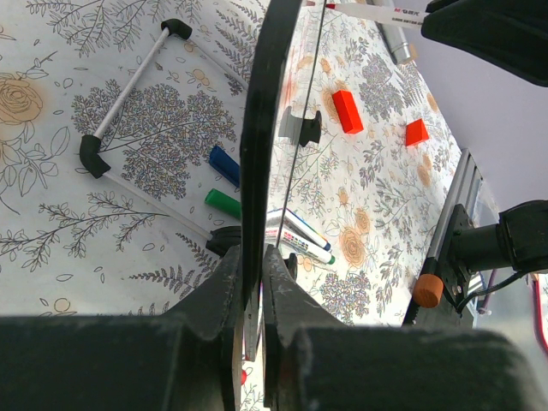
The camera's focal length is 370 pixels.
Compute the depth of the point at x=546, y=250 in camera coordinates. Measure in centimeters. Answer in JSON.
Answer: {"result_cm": 45.4}
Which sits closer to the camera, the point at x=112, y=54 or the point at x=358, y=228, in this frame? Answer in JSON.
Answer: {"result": "point at x=112, y=54"}
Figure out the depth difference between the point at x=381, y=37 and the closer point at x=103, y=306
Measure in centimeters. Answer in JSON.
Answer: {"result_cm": 43.4}
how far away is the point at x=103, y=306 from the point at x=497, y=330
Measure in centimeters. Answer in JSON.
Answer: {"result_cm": 62.3}
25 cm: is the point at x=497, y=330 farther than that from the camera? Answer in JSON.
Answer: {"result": true}
